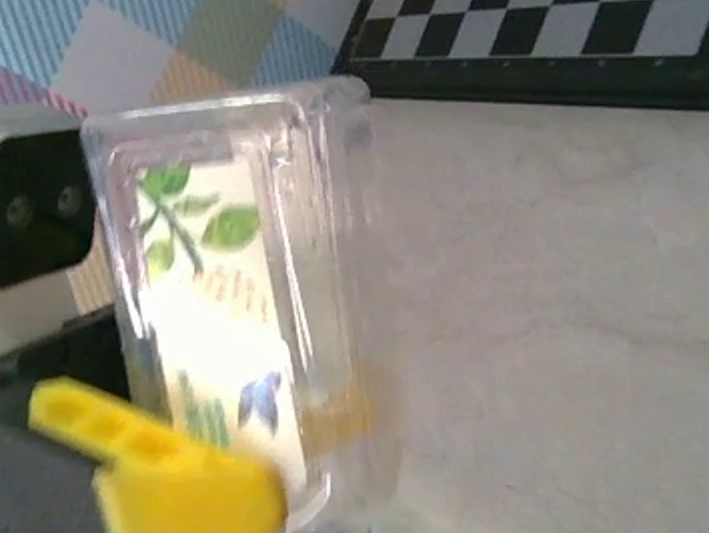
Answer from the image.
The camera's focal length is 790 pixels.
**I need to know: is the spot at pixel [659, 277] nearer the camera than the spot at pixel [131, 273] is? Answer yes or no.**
No.

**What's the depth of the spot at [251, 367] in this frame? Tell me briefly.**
Looks like 164 mm.

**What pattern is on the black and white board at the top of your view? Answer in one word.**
Checkered

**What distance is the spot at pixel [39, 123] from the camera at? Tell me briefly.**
About 193 mm.

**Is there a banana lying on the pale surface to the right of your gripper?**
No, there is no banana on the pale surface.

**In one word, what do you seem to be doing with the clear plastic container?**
Grasping

